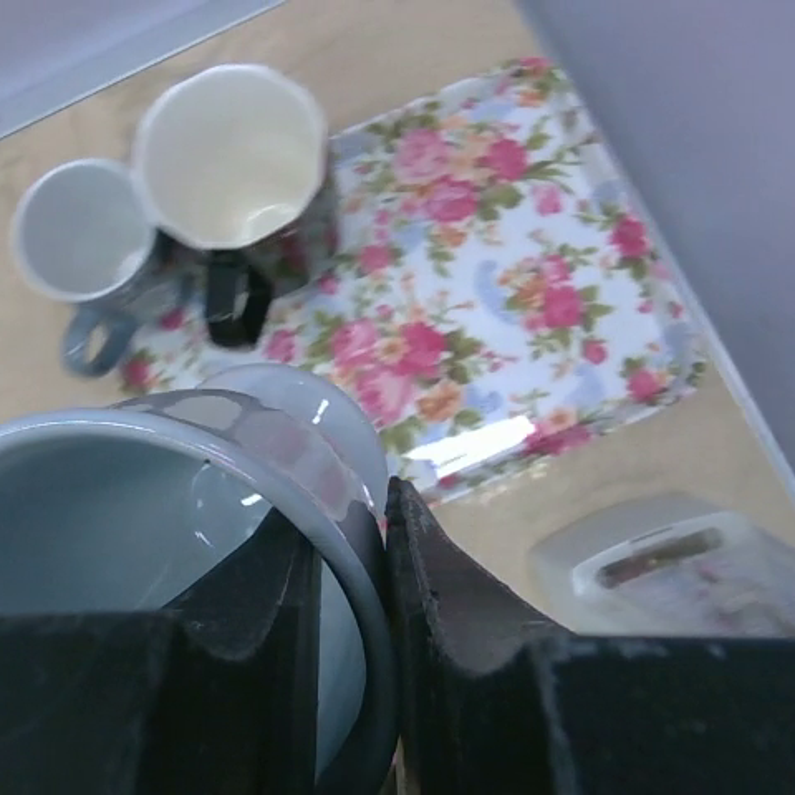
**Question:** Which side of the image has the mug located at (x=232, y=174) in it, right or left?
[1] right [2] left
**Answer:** 2

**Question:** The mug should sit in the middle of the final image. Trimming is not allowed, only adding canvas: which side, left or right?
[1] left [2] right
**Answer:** 1

